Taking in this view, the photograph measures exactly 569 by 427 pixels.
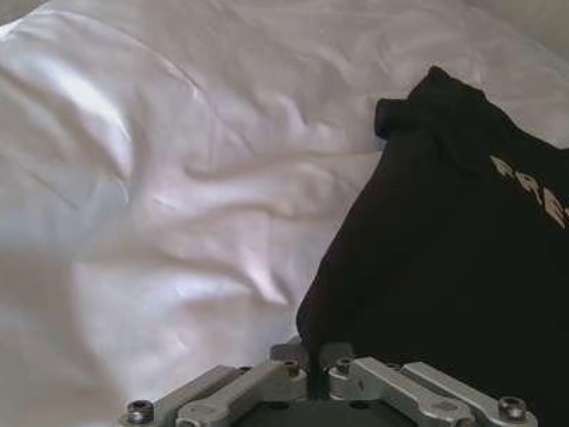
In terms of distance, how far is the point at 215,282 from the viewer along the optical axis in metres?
0.338

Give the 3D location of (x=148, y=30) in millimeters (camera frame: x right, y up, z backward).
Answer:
(-108, 145, -442)

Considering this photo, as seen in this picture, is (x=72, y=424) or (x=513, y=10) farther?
(x=513, y=10)

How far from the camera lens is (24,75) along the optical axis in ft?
1.149

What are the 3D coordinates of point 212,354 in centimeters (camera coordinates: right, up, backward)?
(-3.9, -7.7, -30.1)

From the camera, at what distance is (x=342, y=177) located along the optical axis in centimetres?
47.1

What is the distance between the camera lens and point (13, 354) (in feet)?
0.771

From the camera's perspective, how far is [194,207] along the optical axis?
0.382 m

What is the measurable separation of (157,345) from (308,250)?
0.133 meters

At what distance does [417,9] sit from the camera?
3.719 ft

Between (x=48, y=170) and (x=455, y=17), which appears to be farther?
(x=455, y=17)

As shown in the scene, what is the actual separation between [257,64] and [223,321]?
0.940 ft

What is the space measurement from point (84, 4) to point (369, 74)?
0.393m

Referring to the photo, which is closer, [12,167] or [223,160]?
[12,167]

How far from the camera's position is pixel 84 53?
386 mm

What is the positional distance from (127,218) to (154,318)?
0.072m

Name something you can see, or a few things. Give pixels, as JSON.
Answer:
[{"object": "black cloth", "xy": [501, 289]}]

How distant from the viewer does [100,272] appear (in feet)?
1.011
